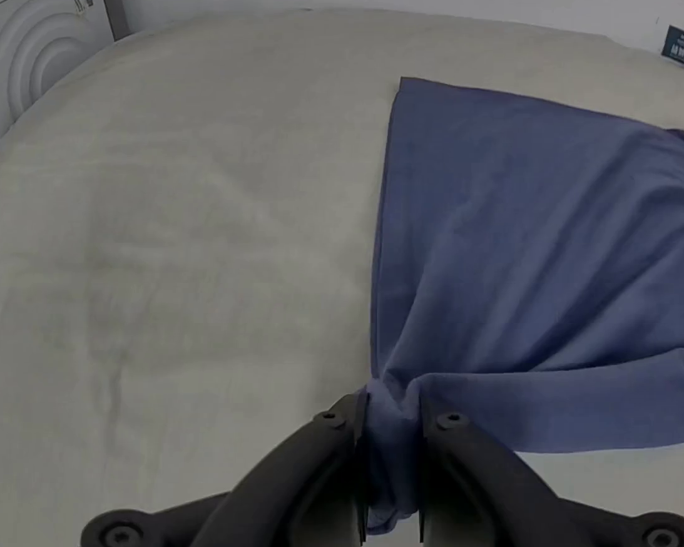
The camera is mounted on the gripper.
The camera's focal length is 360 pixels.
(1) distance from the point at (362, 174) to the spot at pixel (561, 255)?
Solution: 17.1 centimeters
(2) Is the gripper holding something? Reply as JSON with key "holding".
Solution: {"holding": true}
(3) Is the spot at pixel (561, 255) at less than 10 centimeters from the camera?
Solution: nope
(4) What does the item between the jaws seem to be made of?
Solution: Soft fabric
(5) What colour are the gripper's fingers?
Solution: Black
